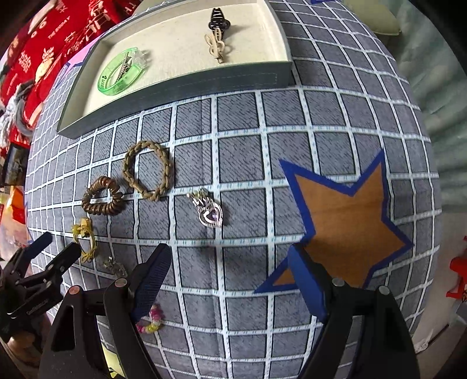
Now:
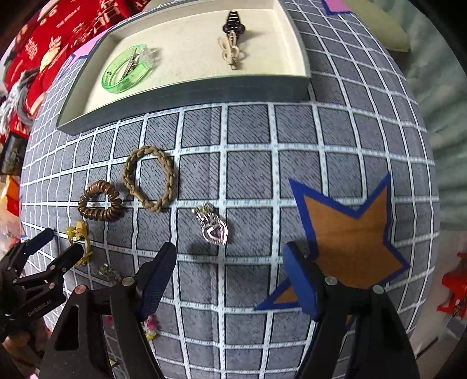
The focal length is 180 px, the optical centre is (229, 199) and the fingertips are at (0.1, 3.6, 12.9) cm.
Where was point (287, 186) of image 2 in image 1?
[278, 167]
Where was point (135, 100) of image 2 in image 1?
[130, 99]
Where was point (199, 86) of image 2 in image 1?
[188, 80]
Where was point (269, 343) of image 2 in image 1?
[272, 328]
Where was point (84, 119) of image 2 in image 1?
[84, 121]
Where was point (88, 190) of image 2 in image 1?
[90, 187]
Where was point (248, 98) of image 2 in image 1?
[236, 87]
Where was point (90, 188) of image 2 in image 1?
[92, 185]
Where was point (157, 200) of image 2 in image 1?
[155, 190]
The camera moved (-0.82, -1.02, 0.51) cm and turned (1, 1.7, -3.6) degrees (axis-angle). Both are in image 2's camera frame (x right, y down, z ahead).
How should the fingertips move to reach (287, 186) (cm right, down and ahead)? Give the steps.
In image 1: (278, 167)
Lens distortion: small
Without the rotation = (278, 167) rotated by (-1, -1.7, 3.6) degrees = (274, 173)
Parallax in x = 274 − 287 = -13 px
Pixels from centre = 274 − 229 = 45 px
Depth = (focal length × move right − pixels from centre × move ahead) / parallax = (180 × (-0.82) − 45 × 0.51) / (-13) = (-147.6 − 22.95) / (-13) = -170.55 / (-13) = 13.1 cm
Right of the camera ≈ 4.5 cm
Down from the camera ≈ -0.9 cm
Offset = (right, down, depth) − fingertips = (4.5, -0.9, 13.1) − (0.1, 3.6, 12.9) = (4.4, -4.5, 0.2) cm
If I closed now, would that point be between the fingertips? no
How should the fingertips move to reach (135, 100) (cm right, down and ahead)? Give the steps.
In image 1: (130, 99)
Lens distortion: too large to triangulate
Depth by eye ≈ 12.3 cm
Right of the camera ≈ -8.1 cm
Down from the camera ≈ -8.5 cm
Offset = (right, down, depth) − fingertips = (-8.1, -8.5, 12.3) − (0.1, 3.6, 12.9) = (-8.2, -12.1, -0.6) cm
If I closed now, would that point be between the fingertips? no
